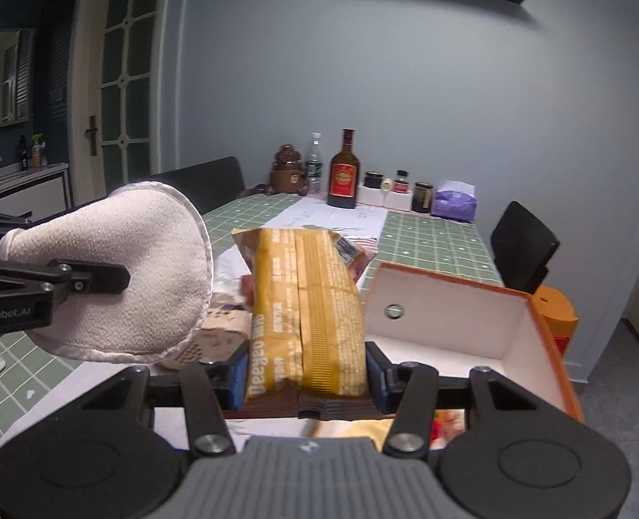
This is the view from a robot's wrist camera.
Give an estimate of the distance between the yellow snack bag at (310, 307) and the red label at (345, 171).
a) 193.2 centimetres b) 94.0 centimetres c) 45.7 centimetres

b

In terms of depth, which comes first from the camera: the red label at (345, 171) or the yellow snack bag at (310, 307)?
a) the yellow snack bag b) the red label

a

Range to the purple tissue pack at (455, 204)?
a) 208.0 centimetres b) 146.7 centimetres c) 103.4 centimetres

c

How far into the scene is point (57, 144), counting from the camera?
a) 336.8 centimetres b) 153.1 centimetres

b

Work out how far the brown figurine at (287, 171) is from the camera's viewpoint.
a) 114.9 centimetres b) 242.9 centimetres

a

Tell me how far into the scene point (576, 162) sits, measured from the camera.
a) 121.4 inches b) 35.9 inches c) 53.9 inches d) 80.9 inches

b

